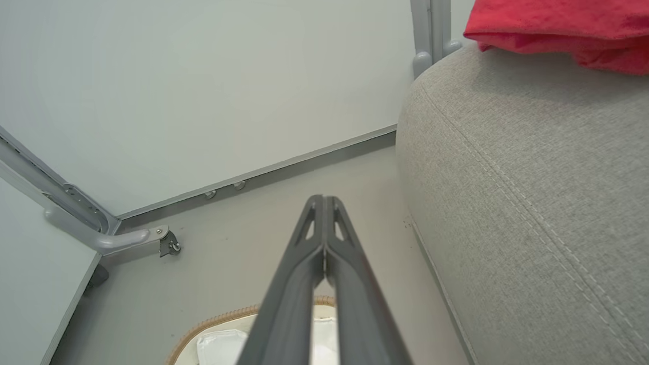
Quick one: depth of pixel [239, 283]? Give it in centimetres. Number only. 59.1
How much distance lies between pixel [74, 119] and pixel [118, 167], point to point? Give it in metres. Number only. 0.141
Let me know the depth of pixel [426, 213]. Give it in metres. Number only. 0.316
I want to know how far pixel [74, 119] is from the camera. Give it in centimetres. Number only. 58.2
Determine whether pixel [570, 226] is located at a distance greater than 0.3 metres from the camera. no
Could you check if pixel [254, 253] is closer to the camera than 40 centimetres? no
